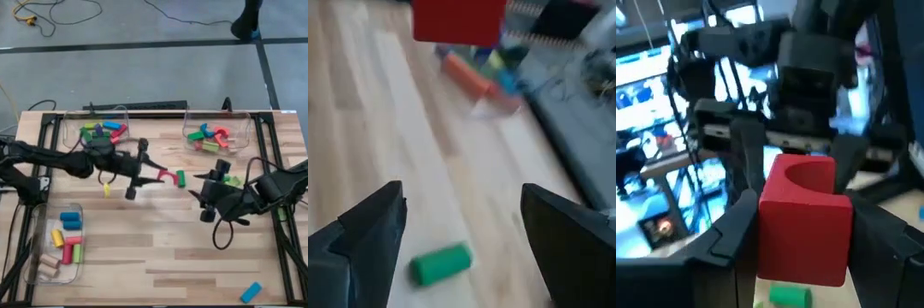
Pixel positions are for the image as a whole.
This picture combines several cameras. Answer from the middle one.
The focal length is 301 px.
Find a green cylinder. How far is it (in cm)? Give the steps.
Location: (441, 264)
Endpoints: (408, 276), (472, 254)
Apparent span = sqrt((472 - 408)^2 + (276 - 254)^2) = 68 px
Actual span ≈ 7.1 cm
Depth = focal length * actual span / apparent span = 301 * 7.1 / 68 = 31.4 cm
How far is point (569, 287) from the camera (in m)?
0.074
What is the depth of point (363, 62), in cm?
47.3
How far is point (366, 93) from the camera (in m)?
0.438
